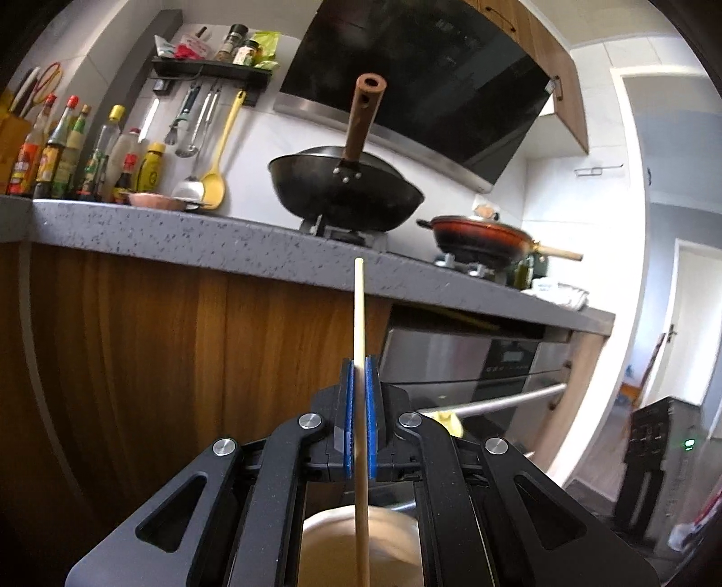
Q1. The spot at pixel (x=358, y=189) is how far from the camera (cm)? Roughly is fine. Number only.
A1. 46

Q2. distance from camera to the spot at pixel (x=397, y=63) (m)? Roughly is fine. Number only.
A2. 0.61

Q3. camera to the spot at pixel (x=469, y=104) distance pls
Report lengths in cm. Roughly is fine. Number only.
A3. 74

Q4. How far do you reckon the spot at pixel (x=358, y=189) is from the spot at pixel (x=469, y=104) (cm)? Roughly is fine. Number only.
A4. 67

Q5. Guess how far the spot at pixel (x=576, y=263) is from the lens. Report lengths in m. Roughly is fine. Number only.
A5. 0.92

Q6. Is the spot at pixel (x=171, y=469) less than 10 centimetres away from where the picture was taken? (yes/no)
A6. No.

